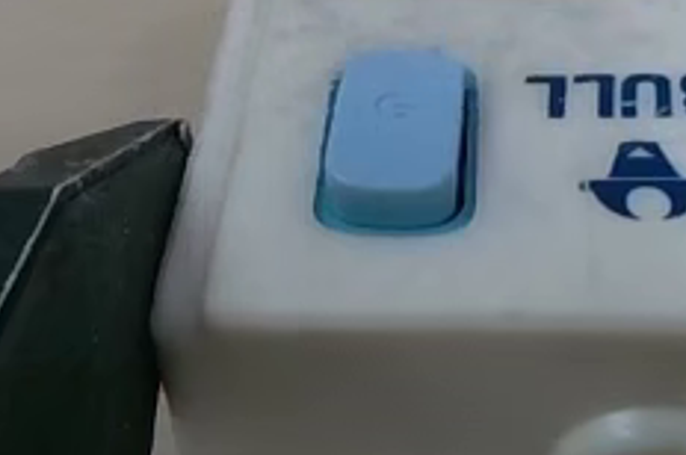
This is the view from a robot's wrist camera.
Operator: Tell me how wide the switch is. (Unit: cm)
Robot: Around 1.2 cm across.
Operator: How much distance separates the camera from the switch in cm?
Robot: Estimated at 9.1 cm.
